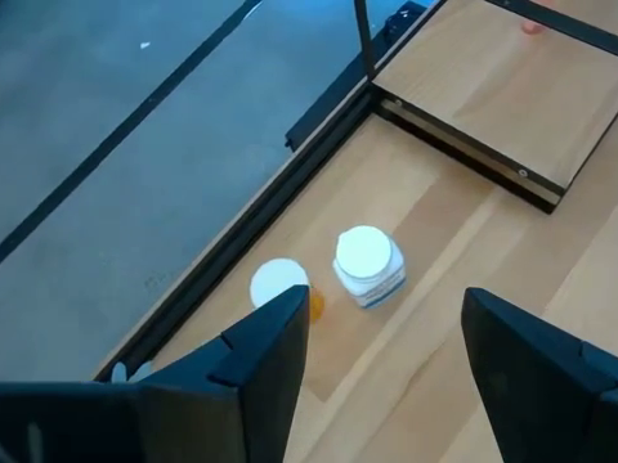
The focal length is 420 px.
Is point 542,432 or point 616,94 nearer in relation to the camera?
point 542,432

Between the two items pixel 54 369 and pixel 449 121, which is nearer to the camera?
pixel 449 121

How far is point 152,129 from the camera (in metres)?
1.672

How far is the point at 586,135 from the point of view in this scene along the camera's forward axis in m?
0.318

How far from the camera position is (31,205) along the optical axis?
1.676 m

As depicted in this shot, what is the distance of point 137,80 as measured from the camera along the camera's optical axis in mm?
1796

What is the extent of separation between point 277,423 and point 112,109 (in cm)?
193.1

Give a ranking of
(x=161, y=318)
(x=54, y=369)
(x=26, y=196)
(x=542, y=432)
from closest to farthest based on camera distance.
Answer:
(x=542, y=432) < (x=161, y=318) < (x=54, y=369) < (x=26, y=196)

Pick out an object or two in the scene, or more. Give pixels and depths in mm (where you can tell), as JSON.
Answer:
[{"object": "orange bottle", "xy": [282, 286]}, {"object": "blue-banded label", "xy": [383, 288], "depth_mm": 319}]

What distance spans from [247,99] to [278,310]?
1628 mm

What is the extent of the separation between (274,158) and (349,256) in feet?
4.014

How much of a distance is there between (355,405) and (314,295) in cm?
9.5

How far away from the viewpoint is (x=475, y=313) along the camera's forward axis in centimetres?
9.2

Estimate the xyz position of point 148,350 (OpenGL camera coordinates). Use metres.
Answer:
(-0.142, -0.107, -0.386)

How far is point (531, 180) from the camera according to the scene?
1.085 ft

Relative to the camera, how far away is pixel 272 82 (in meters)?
1.618

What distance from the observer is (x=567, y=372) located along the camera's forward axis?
59mm

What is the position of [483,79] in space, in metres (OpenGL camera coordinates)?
(0.158, 0.138, -0.363)
